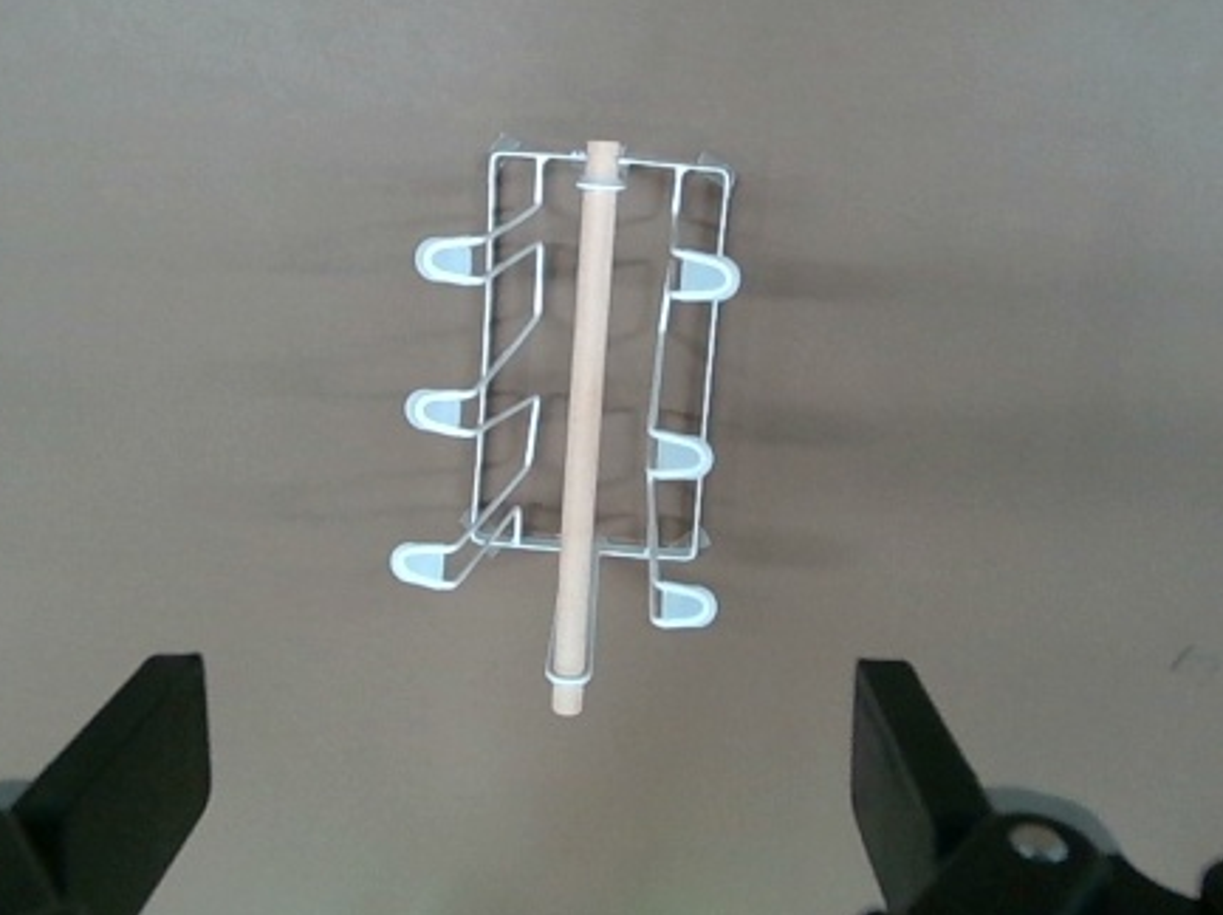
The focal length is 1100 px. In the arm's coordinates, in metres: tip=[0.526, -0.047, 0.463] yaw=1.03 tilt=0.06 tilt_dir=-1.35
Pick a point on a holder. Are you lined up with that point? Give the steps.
Holder: at (577, 416)
Going straight down, the gripper lands at: (606, 368)
Error right in the picture ≈ -0.013 m
Error up in the picture ≈ -0.019 m
Picture right, in the arm's axes = (cos(yaw), sin(yaw)) = (cos(1.03), sin(1.03)) = (0.515, 0.857)
Picture up, in the arm's axes = (-sin(yaw), cos(yaw)) = (-0.857, 0.515)
Move = error right × picture right + error up × picture up = -0.013 × (0.515, 0.857) + (-0.019) × (-0.857, 0.515) = (0.010, -0.021) m
Goal = tip + move = (0.526, -0.047) + (0.010, -0.021) = (0.536, -0.068) m
Length of the move = √(0.010² + (-0.021)²) = 0.023 m
Lined up (within 0.02 m)? 0.023 ≥ 0.02, so no
